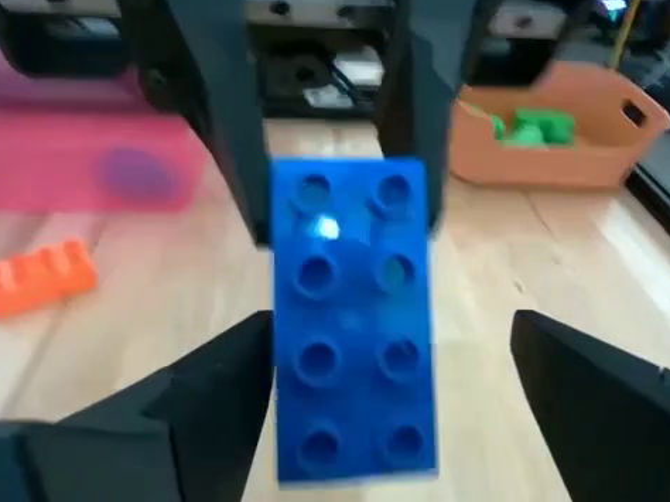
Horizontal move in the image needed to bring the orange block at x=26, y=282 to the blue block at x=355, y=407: right.
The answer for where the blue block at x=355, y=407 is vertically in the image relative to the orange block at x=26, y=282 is down.
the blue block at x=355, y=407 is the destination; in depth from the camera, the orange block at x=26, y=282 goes closer
